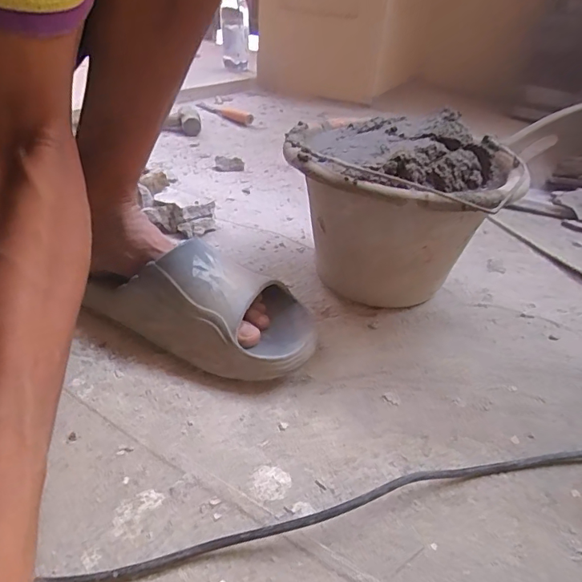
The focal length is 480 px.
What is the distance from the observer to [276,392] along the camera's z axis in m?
0.43

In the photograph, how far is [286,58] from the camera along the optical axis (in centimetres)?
140.6

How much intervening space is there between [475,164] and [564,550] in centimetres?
33.5

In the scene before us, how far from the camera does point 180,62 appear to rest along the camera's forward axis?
360mm

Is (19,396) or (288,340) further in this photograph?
(288,340)

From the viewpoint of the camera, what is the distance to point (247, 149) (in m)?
1.00

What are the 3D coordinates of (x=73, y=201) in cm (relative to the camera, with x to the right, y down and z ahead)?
(-12.3, -5.1, 27.0)

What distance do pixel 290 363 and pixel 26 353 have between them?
240 mm

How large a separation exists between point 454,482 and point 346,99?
46.47 inches

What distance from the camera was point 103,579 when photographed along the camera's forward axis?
284 mm

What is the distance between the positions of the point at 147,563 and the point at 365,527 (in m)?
0.14

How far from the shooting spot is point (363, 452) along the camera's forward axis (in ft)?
1.24

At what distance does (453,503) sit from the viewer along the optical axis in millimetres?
349

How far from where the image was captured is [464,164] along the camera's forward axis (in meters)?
0.47

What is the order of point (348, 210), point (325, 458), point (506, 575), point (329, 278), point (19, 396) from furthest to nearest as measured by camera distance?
point (329, 278)
point (348, 210)
point (325, 458)
point (506, 575)
point (19, 396)

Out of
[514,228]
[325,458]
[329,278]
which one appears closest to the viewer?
[325,458]

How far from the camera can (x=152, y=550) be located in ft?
1.00

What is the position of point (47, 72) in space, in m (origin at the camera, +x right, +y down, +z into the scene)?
(-0.125, -0.112, 0.244)

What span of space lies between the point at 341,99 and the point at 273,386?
1.11 metres

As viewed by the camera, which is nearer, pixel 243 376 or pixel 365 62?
pixel 243 376

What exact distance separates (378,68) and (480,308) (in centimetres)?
94.7

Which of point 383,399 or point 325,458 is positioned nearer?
point 325,458

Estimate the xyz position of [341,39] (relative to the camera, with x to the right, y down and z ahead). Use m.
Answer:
(0.135, -0.678, 1.284)
